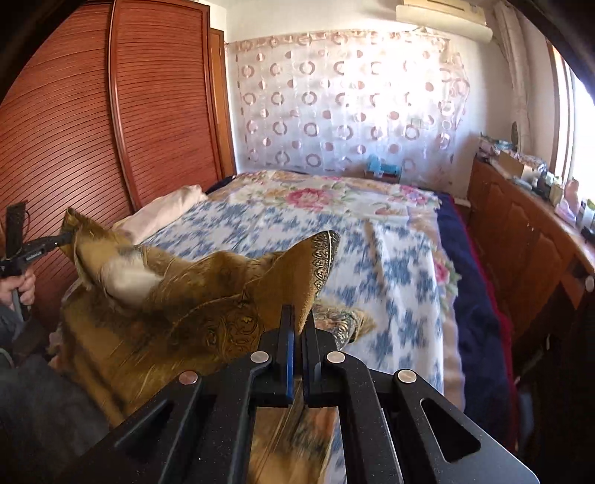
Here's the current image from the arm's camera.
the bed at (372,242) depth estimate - 373mm
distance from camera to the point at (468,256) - 736mm
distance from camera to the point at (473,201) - 1552mm
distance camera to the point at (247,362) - 73mm
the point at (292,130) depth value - 2023mm
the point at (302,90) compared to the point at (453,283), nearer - The point at (453,283)
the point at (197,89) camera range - 1031mm
